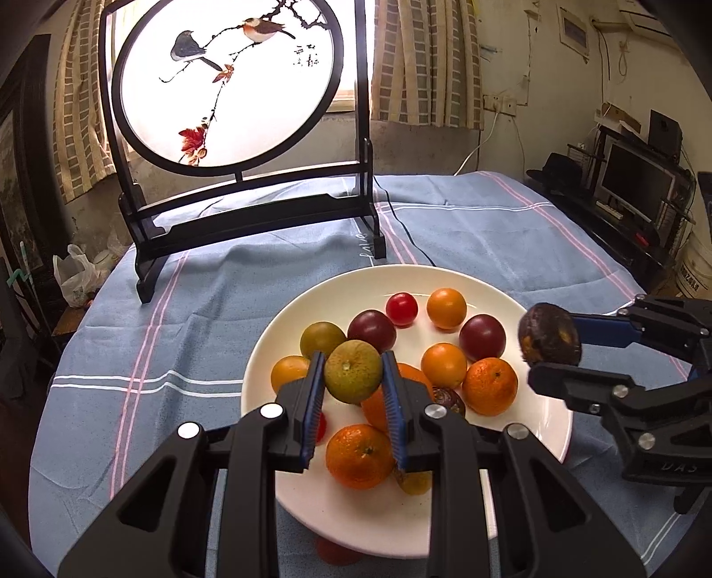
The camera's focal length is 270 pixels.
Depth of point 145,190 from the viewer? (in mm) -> approximately 861 millimetres
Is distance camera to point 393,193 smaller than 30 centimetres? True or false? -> false
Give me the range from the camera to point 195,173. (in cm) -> approximately 28.5 centimetres
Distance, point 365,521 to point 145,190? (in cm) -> approximately 129.0 centimetres
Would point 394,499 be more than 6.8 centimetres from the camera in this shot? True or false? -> true
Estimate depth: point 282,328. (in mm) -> approximately 225 millimetres
